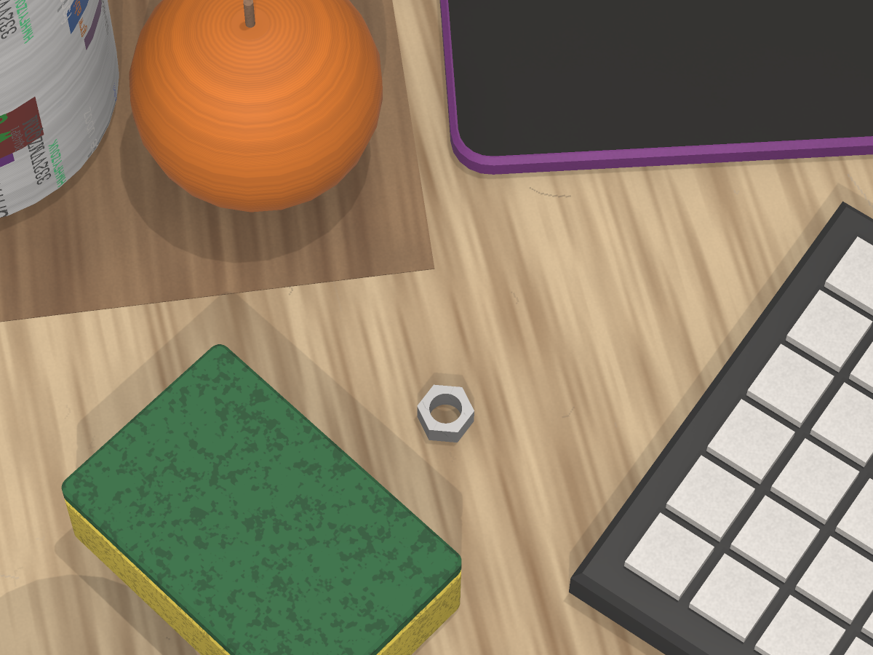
I want to know how far the sponge @ column 258, row 526 is from the camera. Use cm. No need to be exact. Leave out the unit.
Answer: 69
Depth reading at pixel column 251, row 508 in cm? No need to be exact. Leave out the unit.
Answer: 70
Less than 40 centimetres between the lens and pixel column 614, row 423? Return a boolean.
Answer: False
More than 45 centimetres between the camera and pixel column 121, row 213? Return a boolean.
Answer: True
Distance of the nut @ column 445, row 398 from the lens in cm? No need to be exact. Leave out the unit.
Answer: 74
What's the depth to pixel column 140, row 137 in cm? No need to be exact. Leave out the unit.
Answer: 78
If I drew a straight line from the sponge @ column 258, row 526 to the nut @ column 445, row 398, how long would it be in cm? No need to be exact. Leave out the unit.
Answer: 7
